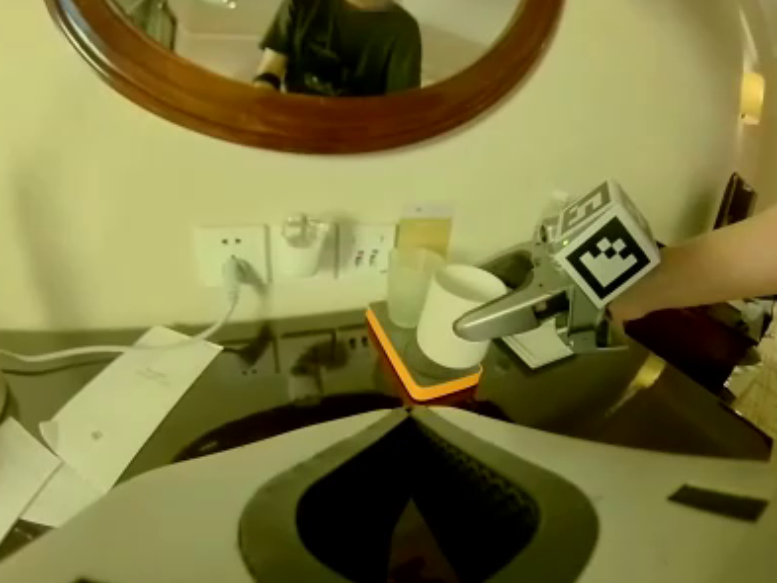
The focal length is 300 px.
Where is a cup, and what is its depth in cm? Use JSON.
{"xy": [447, 344], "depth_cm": 30.6}
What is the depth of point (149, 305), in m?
0.337
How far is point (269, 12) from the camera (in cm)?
27.4
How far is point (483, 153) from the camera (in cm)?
47.8
